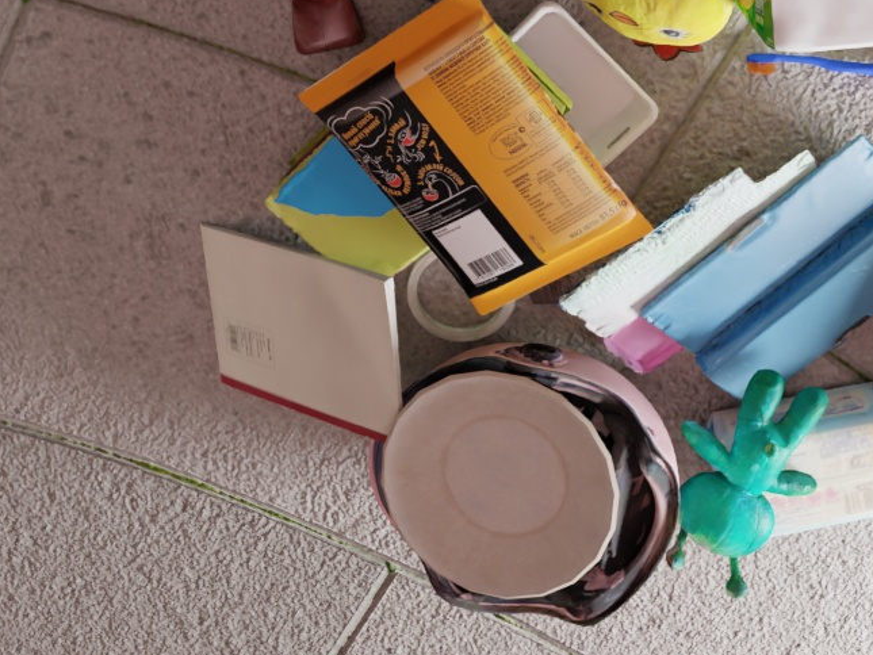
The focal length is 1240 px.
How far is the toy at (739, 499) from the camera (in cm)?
103.4
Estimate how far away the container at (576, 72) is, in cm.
97.9
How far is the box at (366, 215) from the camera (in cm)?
95.4
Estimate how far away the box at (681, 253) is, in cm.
100.5
